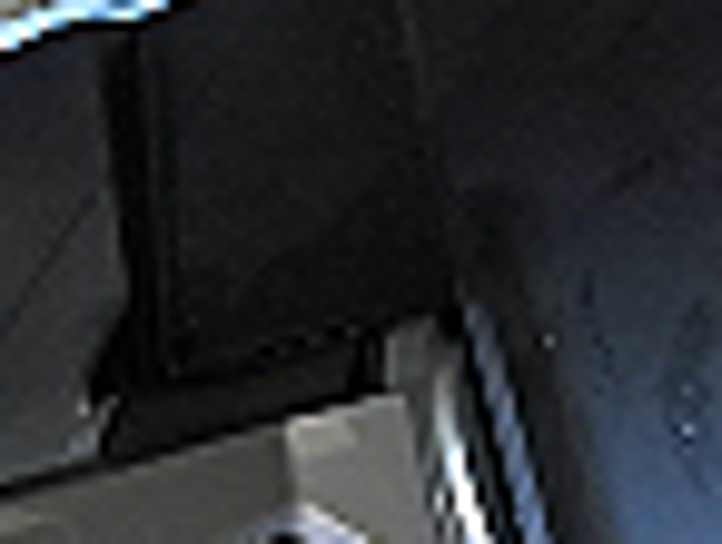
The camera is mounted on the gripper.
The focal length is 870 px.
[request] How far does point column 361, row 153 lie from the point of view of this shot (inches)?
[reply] 19.0
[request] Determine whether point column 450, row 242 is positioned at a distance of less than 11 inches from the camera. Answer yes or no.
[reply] no
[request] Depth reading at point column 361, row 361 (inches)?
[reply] 13.8
